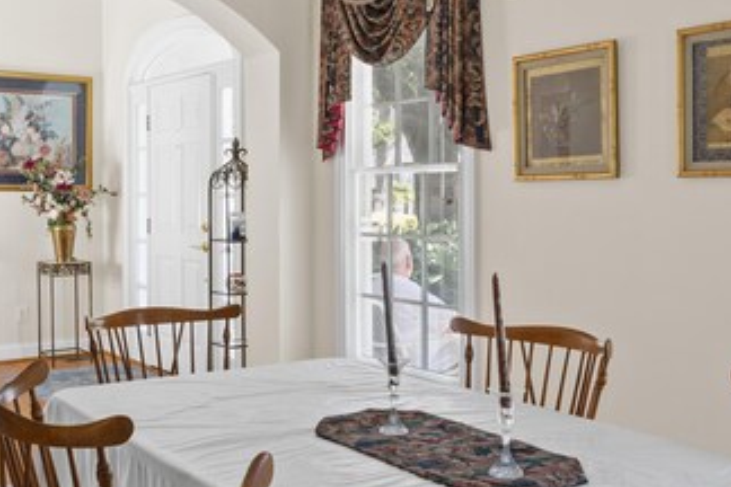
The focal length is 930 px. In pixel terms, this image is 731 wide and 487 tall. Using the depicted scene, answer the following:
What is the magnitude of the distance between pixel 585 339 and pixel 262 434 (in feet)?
3.35

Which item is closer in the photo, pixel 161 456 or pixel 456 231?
pixel 161 456

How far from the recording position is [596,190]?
3.61m

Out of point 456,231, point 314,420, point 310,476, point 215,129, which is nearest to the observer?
point 310,476

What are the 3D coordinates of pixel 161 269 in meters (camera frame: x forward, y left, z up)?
(6.89, 1.53, -0.19)

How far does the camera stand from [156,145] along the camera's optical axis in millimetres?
6900

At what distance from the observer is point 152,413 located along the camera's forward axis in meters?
2.45

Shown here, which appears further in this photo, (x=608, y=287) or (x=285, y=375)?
(x=608, y=287)

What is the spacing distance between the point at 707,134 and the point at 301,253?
243 centimetres

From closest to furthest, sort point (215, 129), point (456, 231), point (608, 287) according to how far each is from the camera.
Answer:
point (608, 287), point (456, 231), point (215, 129)

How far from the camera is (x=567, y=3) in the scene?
3.68 m

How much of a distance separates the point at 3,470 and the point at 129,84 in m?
5.64

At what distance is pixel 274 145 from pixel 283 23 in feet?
2.18

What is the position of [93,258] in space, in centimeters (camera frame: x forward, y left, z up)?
(750, 222, -12)

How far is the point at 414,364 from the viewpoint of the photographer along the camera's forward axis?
4.64 m

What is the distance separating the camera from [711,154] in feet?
10.5

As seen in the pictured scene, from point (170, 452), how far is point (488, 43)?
99.8 inches

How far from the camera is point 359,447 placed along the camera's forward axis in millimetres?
2157

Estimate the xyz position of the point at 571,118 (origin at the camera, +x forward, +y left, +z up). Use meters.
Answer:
(3.68, -0.81, 0.50)

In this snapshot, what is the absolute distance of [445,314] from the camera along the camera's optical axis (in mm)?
4423

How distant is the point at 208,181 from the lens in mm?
6256

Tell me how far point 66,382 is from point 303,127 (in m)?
2.52

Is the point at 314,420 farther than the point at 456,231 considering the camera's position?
No
